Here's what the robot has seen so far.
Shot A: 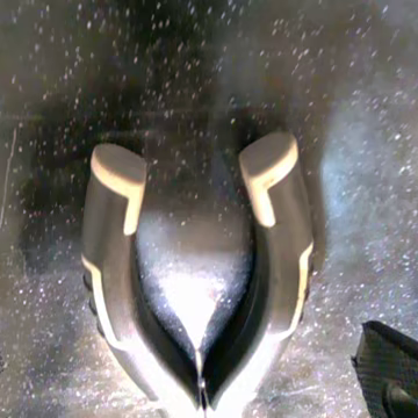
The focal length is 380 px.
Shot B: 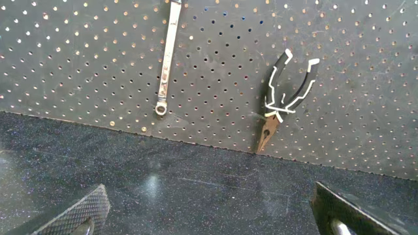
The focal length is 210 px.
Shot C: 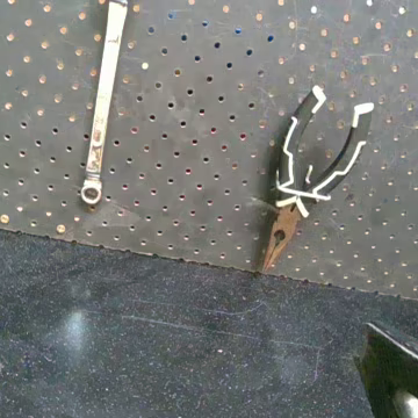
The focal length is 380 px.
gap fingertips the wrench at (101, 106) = 9.5 inches
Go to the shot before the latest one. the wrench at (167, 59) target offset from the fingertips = left 2.7 inches, up 0.6 inches, forward 9.1 inches
